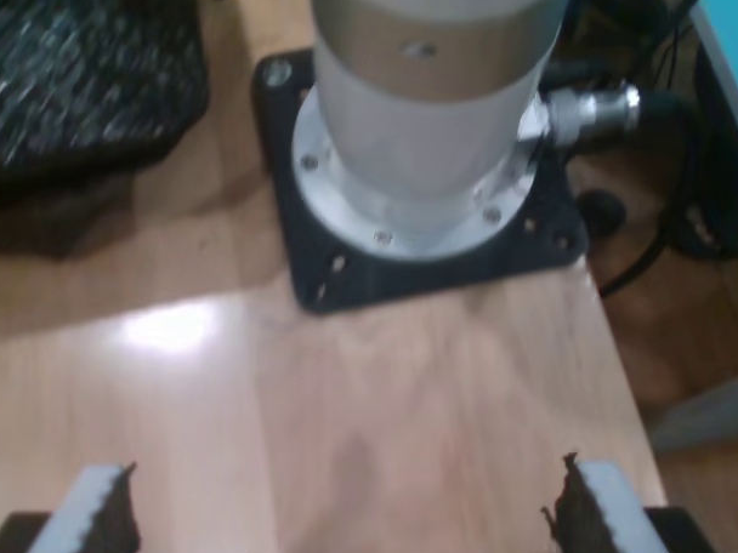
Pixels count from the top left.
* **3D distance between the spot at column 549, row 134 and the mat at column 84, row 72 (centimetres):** 20
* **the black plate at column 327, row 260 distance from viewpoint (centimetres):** 36
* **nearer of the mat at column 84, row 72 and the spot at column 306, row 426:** mat at column 84, row 72
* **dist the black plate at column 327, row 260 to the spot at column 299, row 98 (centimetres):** 9
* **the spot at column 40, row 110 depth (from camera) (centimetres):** 28
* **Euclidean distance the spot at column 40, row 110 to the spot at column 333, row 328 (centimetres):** 15
